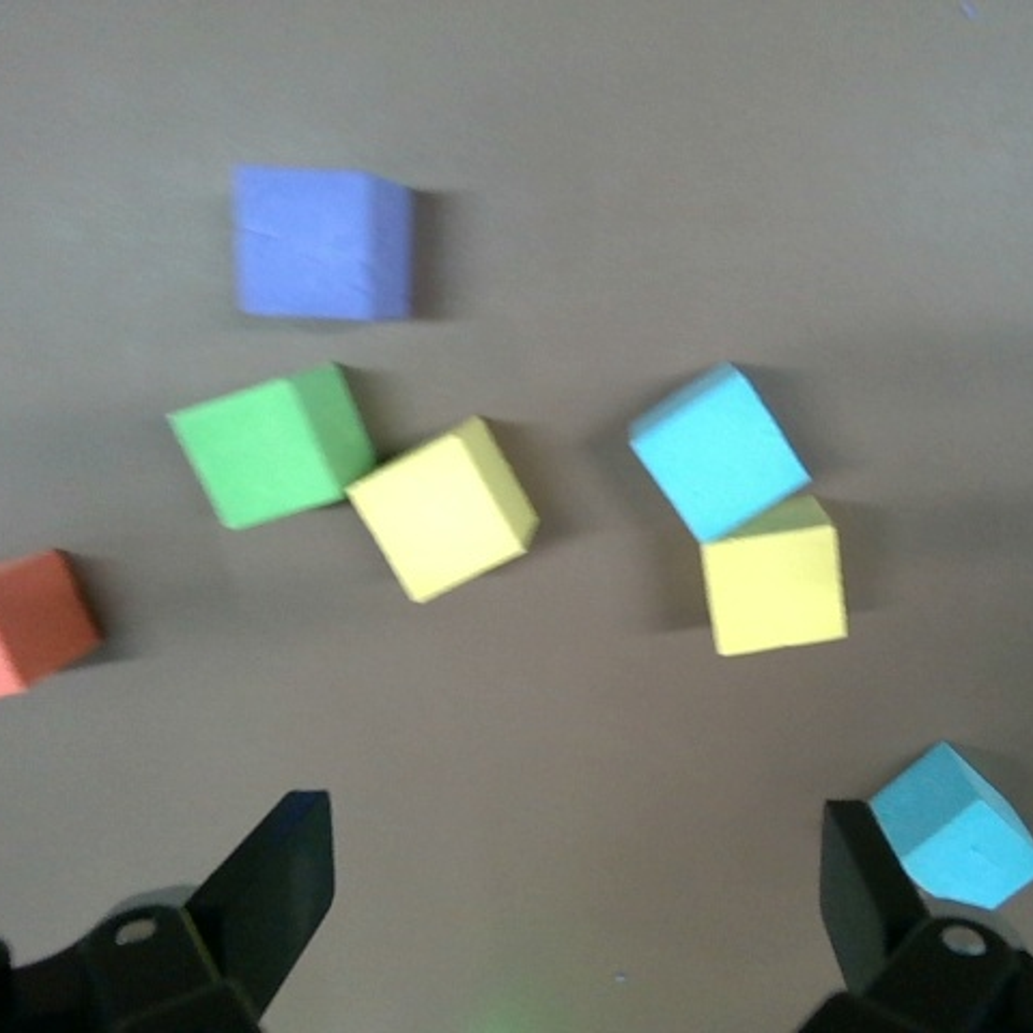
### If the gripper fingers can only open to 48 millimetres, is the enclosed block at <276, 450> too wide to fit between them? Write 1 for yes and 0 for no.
1

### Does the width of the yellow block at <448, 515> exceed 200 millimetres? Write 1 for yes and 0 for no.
0

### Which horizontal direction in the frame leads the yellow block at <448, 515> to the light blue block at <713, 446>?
right

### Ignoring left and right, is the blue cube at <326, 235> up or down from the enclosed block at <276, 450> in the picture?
up

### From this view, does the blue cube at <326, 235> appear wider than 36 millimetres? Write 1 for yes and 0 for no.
1

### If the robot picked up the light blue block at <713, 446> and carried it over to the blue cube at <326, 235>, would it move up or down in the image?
up

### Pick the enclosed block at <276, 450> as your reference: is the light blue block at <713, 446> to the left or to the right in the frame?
right

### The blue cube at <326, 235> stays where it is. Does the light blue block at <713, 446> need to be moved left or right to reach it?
left

